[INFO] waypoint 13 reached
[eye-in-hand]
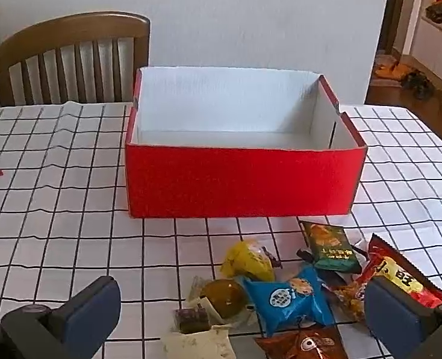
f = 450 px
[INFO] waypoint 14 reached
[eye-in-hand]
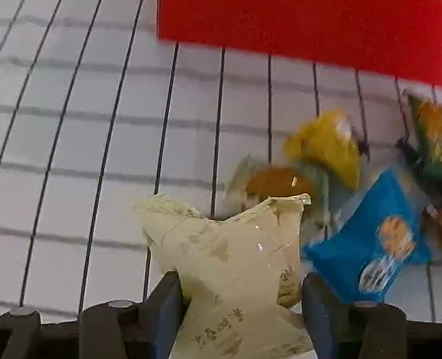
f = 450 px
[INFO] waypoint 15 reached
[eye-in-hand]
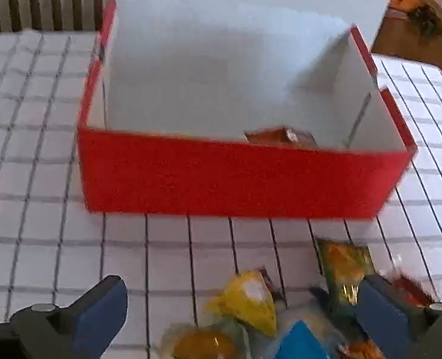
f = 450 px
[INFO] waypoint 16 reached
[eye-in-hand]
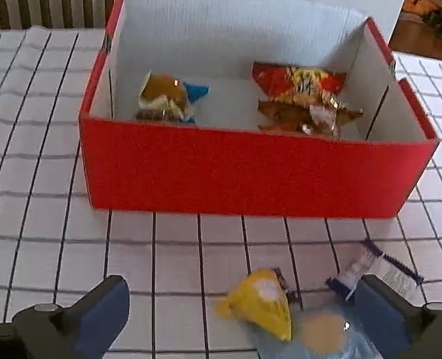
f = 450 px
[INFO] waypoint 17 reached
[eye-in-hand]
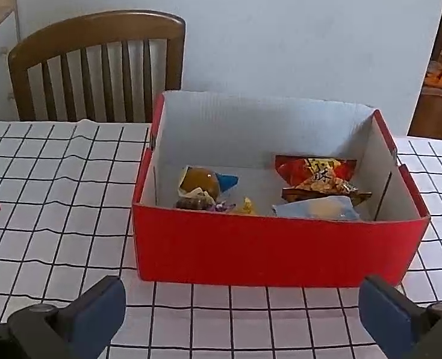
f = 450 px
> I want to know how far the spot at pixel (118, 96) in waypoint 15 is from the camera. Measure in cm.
50.2
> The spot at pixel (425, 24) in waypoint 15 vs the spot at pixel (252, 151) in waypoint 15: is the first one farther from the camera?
Yes
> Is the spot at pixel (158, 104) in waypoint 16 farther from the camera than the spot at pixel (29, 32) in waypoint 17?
No
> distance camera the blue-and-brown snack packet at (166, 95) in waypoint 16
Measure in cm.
39.4
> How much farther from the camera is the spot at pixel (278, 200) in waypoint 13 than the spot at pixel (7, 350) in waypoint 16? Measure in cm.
46.0
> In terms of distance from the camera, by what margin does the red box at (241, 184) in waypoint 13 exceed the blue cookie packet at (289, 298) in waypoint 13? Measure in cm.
12.3
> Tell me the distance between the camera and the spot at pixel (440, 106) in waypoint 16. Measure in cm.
55.7
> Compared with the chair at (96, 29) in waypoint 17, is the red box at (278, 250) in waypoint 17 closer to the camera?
Yes
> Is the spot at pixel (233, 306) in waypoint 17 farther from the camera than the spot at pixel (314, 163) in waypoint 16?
Yes
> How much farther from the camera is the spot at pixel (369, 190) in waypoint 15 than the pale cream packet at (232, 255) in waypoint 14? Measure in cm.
25.8
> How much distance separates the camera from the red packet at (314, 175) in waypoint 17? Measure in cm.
51.5
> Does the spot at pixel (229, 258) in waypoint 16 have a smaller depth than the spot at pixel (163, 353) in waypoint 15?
No
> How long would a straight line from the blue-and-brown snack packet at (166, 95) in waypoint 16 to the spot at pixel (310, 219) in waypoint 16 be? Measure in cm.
17.1
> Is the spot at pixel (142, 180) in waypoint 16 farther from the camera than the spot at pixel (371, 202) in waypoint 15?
No
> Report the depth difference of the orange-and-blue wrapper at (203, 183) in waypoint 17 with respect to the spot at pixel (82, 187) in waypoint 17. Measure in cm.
-7.7
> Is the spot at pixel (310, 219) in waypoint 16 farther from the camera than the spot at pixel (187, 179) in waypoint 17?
No
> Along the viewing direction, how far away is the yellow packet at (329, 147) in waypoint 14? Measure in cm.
27.9
